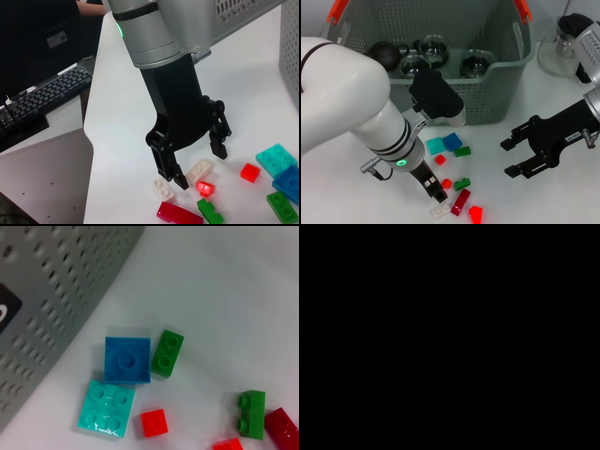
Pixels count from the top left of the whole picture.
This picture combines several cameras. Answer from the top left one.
Work out how far the spot at pixel (x=87, y=92) is from the camera's viewpoint.
(A) 86 cm
(B) 189 cm
(C) 39 cm
(D) 18 cm
A

Report the depth value at the red block at (x=206, y=188).
(A) 31 cm
(B) 15 cm
(C) 21 cm
(D) 10 cm
A

Give me the range from the camera to the spot at pixel (x=137, y=212).
(A) 32 cm
(B) 19 cm
A

